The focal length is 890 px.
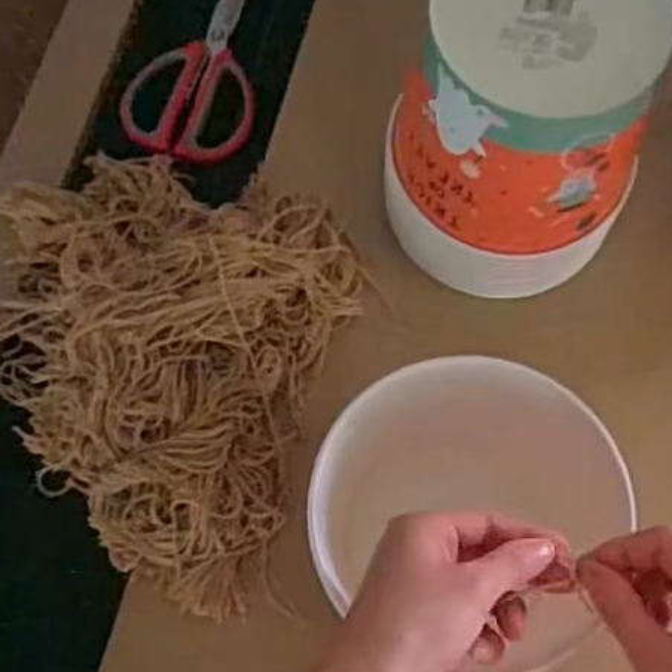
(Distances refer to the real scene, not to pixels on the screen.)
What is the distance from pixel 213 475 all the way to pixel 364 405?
0.13 m

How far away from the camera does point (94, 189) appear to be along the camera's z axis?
64.9 centimetres

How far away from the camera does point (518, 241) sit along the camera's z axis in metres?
0.55

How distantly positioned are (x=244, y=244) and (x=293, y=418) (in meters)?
0.12

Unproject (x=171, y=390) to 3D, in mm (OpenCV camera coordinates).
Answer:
(-101, 34, 551)

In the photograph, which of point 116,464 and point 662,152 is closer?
point 116,464

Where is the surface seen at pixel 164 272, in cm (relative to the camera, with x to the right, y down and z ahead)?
(-10.9, -4.0, 56.9)

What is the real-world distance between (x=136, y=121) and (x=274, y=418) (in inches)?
10.05

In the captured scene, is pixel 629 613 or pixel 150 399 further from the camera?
pixel 150 399

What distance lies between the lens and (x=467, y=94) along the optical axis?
464 mm

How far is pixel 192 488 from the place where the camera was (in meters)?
0.54

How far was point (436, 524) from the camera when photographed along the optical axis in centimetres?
40.4

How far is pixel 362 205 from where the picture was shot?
26.05 inches

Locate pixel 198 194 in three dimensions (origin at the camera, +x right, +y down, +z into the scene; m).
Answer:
(-0.097, -0.100, 0.636)

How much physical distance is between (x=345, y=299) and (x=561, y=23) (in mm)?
222

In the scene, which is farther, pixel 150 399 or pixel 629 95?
pixel 150 399

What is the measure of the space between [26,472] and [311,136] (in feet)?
1.03

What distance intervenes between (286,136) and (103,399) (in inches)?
9.67

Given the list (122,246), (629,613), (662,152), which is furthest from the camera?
(662,152)

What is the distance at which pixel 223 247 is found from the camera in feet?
1.86

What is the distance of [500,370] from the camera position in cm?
46.5

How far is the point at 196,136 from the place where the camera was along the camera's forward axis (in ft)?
2.19

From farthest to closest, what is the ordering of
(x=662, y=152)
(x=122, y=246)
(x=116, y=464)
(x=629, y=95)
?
(x=662, y=152)
(x=122, y=246)
(x=116, y=464)
(x=629, y=95)
